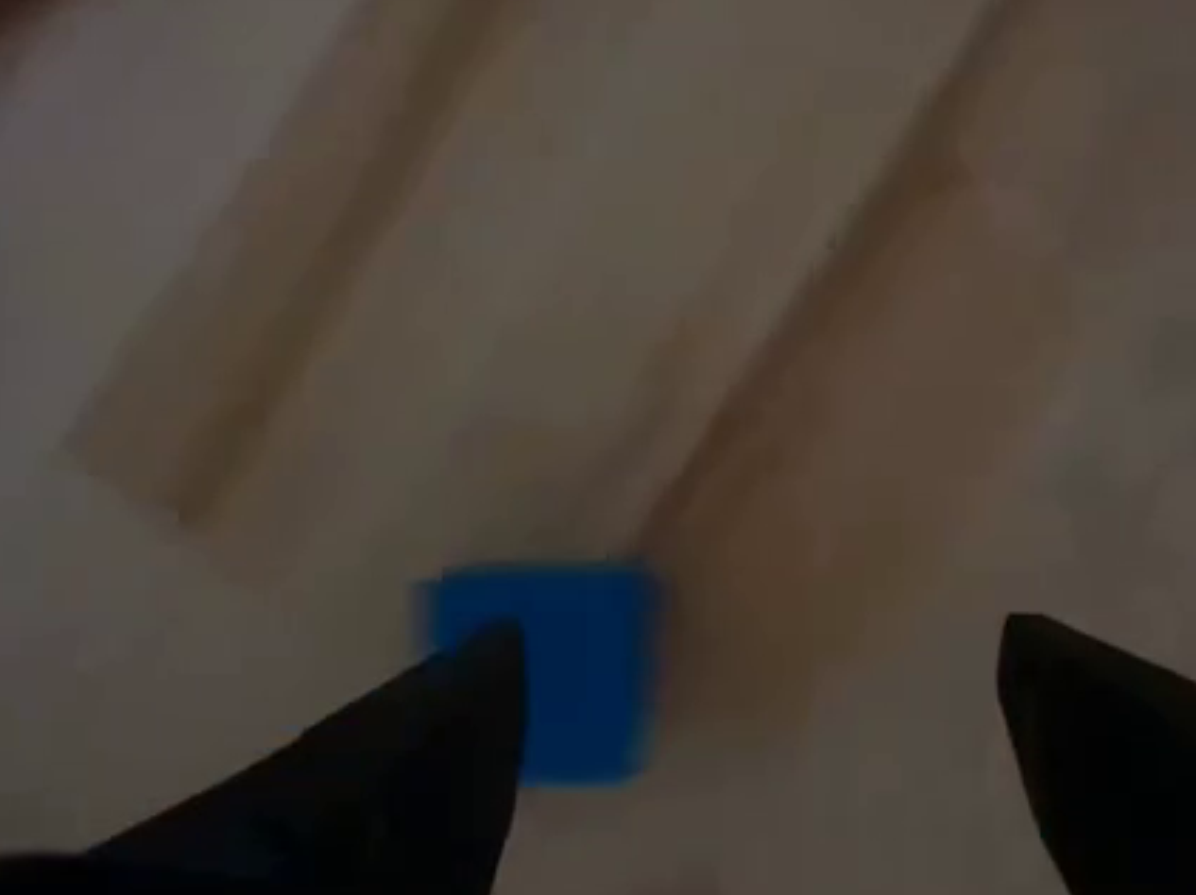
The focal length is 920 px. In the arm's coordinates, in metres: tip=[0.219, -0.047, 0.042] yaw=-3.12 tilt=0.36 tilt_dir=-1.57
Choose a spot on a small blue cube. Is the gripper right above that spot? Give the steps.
Small blue cube: pixel (579, 604)
Going straight down, the gripper lands at: (740, 608)
Offset right in the image: about -0.025 m
Offset up in the image: about 0.004 m
Image right, in the arm's axes = (cos(yaw), sin(yaw)) = (cos(-3.12), sin(-3.12)) = (-1.000, -0.022)
Image up, in the arm's axes = (-sin(yaw), cos(yaw)) = (0.022, -1.000)
Move = offset right * image right + offset up * image up = -0.025 * (-1.000, -0.022) + 0.004 * (0.022, -1.000) = (0.025, -0.003) m
Goal = tip + move = (0.219, -0.047) + (0.025, -0.003) = (0.244, -0.050) m
Distance to move = sqrt(0.025^2 + (-0.003)^2) = 0.025 m
Lined up (within 0.02 m)? 0.025 >= 0.02, so no
